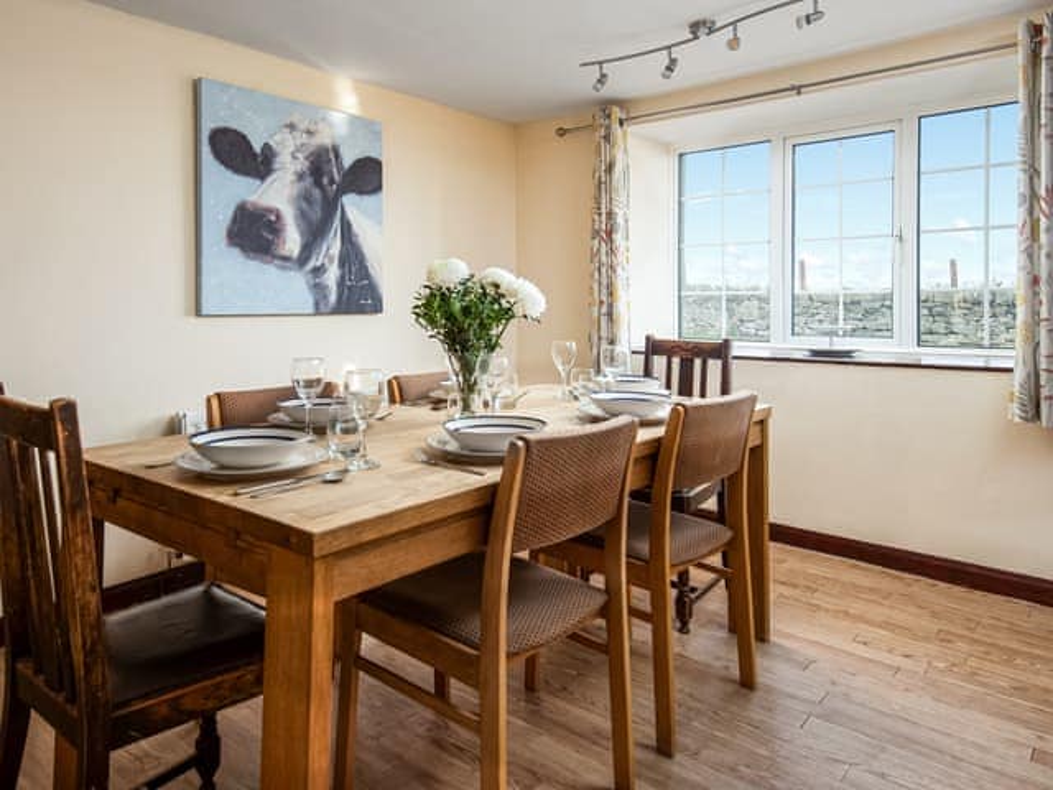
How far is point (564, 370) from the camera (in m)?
2.541
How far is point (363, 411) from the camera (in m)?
1.658
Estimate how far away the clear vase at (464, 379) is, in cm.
219.3
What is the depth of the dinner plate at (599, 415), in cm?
223.7
